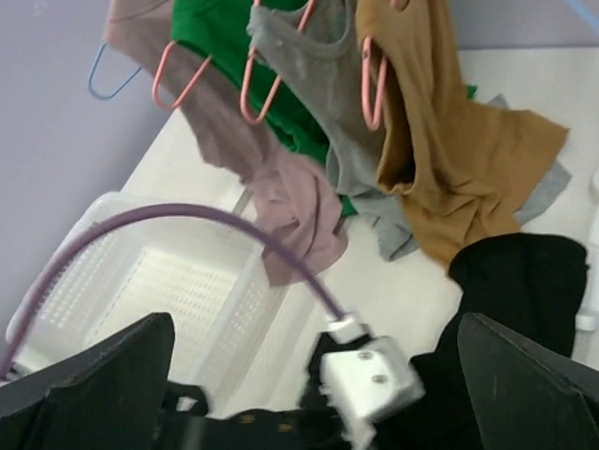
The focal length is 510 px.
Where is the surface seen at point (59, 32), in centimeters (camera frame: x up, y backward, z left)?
(32.2, -88.0, 40.2)

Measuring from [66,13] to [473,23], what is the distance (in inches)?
26.29

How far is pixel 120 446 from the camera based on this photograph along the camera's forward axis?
0.357 feet

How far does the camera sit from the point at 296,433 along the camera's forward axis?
27.6 cm

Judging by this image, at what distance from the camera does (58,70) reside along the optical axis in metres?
0.890

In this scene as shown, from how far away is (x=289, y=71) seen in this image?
45.8 cm

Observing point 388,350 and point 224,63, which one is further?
point 224,63

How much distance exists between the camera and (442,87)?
650 millimetres

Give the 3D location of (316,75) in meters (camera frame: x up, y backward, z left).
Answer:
(0.143, -0.494, -0.016)

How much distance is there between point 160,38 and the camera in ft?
1.854

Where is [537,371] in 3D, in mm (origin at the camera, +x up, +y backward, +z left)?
(-28, -93, -46)

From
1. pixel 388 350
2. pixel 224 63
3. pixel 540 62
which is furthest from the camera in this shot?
pixel 540 62

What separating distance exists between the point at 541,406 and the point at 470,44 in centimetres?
79.9

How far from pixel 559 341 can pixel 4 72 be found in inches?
34.21

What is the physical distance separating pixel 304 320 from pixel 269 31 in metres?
0.356

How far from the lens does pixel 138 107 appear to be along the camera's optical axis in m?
1.031

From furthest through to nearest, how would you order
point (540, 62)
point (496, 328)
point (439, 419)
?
point (540, 62) → point (439, 419) → point (496, 328)

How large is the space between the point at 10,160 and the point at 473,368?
0.897 meters

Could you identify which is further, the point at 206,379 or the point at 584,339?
the point at 206,379

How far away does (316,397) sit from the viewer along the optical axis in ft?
1.221

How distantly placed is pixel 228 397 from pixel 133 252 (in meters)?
0.323

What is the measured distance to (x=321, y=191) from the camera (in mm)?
705

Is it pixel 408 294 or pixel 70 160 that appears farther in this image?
pixel 70 160
